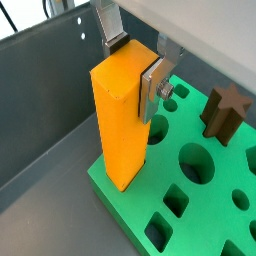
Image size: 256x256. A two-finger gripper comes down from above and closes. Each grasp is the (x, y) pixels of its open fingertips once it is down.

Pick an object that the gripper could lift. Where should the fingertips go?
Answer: [[199, 101], [243, 132]]

